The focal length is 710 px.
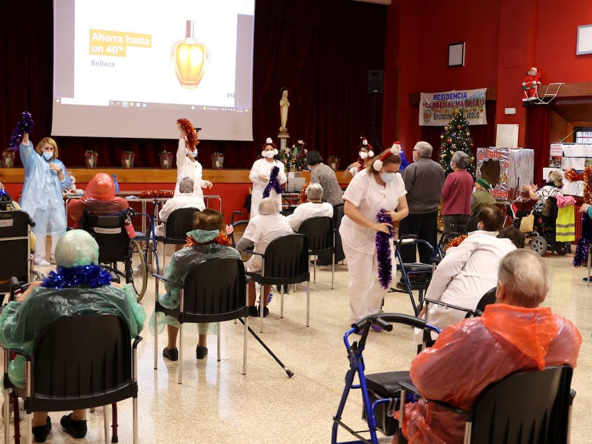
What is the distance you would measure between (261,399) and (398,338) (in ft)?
5.42

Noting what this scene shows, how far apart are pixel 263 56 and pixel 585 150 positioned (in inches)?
232

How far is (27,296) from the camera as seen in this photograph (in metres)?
3.02

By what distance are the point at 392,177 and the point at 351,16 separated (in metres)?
9.18

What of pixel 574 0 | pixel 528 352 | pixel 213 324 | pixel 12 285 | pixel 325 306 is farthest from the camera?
pixel 574 0

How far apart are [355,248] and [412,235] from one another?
1.32 m

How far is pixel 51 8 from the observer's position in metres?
11.0

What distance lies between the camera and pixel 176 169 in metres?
11.5

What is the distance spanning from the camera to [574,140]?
11170mm

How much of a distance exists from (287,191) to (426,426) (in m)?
8.02

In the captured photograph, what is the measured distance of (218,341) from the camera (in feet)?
15.7

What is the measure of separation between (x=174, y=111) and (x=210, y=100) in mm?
666

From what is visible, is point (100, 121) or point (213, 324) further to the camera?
point (100, 121)

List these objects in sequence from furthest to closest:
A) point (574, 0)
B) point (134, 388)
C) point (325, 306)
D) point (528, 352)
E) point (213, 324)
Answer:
point (574, 0) → point (325, 306) → point (213, 324) → point (134, 388) → point (528, 352)

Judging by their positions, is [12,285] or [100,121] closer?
[12,285]

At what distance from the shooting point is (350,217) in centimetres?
520

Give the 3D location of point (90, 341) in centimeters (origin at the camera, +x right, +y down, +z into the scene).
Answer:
(-83, 48, 289)

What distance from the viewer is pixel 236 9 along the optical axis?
38.6 ft

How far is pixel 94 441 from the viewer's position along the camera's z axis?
11.5ft

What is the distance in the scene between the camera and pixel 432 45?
44.1 feet

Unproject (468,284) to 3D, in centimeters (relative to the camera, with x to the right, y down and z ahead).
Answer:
(95, 34, 388)

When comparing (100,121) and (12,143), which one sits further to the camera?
(100,121)

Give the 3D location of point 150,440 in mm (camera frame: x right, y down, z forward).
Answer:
(-712, 1073, 3485)
